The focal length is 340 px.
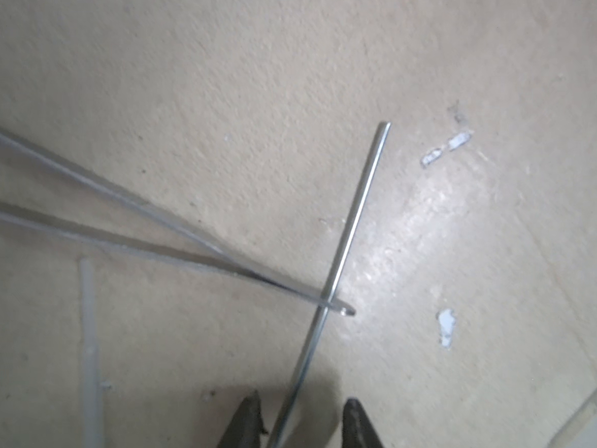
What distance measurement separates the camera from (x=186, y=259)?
0.091 m

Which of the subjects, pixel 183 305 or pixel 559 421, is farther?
pixel 559 421

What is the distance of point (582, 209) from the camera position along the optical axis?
0.348ft

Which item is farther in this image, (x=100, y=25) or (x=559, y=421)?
(x=559, y=421)

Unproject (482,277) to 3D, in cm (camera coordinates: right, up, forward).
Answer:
(5.6, -1.5, 10.3)

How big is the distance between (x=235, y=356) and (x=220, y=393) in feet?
0.035

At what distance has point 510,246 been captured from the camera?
10.4 cm

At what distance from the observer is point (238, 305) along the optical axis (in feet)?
0.308

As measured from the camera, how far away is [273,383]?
9.7 centimetres

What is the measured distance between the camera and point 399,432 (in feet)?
0.344

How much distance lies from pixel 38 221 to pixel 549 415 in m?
0.161

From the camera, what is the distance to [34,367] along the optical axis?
8.8cm

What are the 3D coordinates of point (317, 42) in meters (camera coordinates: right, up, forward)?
(0.005, 0.045, 0.090)

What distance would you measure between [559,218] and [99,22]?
13.8cm

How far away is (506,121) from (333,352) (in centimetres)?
8.1

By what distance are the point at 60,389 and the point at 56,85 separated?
72 mm

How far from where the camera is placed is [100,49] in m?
0.083

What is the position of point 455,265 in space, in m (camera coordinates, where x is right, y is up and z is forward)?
(0.047, -0.012, 0.102)

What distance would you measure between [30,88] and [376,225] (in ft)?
0.302

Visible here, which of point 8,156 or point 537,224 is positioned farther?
point 537,224

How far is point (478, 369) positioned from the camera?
10.7 cm
